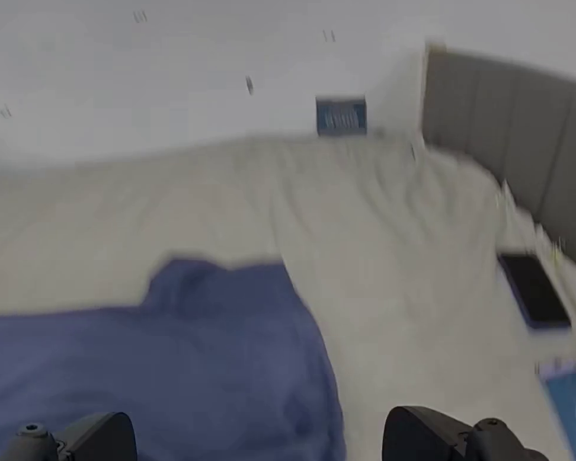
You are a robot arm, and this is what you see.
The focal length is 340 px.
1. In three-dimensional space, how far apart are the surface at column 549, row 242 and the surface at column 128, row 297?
27.6 in
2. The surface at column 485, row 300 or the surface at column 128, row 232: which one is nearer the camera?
the surface at column 485, row 300
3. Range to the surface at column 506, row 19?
38.2 in
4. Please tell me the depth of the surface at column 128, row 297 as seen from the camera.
17.8 in
